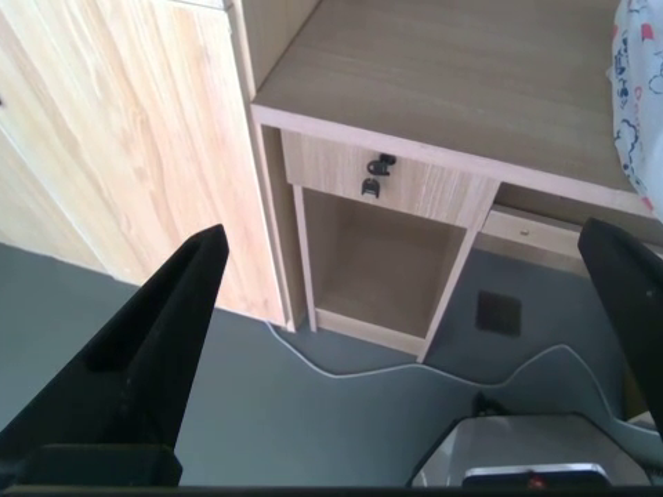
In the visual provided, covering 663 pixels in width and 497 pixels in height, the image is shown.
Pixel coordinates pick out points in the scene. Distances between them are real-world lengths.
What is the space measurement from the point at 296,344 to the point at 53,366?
0.545 meters

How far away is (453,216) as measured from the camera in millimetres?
595

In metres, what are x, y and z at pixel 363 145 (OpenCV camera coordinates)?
(0.038, -0.118, 0.522)

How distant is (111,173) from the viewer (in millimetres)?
712

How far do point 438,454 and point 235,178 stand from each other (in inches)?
24.19

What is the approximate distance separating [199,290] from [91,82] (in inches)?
22.49

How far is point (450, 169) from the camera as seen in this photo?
1.721 ft

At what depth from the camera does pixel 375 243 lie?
1062 millimetres

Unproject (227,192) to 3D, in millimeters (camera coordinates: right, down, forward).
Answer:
(-151, -81, 674)

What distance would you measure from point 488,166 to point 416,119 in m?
0.100

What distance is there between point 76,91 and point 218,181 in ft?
0.669

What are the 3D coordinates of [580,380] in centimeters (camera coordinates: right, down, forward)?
(57.5, 30.5, 99.7)

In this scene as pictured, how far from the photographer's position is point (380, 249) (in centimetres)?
105.5

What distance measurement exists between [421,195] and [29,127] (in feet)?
1.885

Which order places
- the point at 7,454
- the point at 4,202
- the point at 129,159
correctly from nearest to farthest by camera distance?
1. the point at 7,454
2. the point at 129,159
3. the point at 4,202

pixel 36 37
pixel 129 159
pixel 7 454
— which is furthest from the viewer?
pixel 129 159

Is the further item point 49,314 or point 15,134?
point 49,314

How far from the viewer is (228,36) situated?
471 millimetres

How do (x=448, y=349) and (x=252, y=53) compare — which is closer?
(x=252, y=53)

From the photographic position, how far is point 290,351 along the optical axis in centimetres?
105.3

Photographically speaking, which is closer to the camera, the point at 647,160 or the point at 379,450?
the point at 647,160

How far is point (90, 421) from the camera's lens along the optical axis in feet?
0.243

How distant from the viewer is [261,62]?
0.536m
